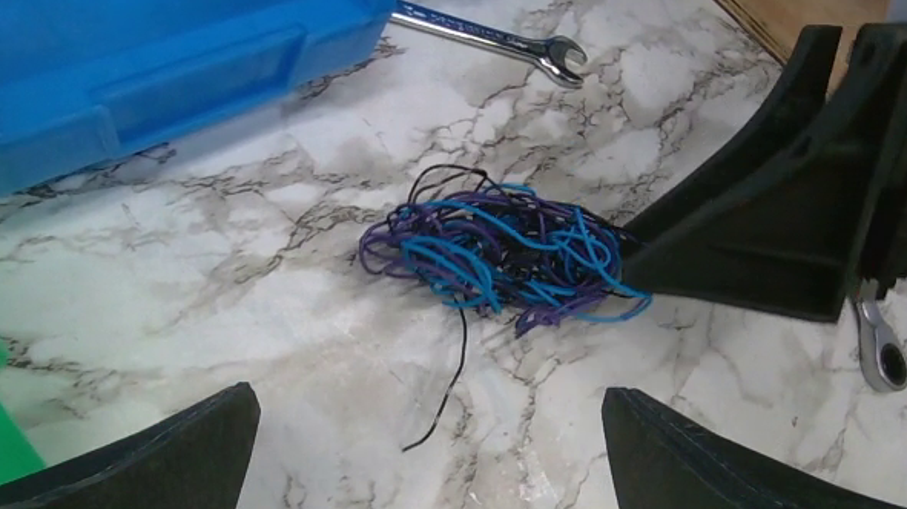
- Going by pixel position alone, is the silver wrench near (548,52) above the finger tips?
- Yes.
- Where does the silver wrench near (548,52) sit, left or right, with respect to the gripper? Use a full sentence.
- Measured against the claw, the silver wrench near (548,52) lies right.
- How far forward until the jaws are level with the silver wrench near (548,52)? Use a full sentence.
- Projected onto the approach axis, the distance from the fingertips to the silver wrench near (548,52) comes to 0.246 metres.
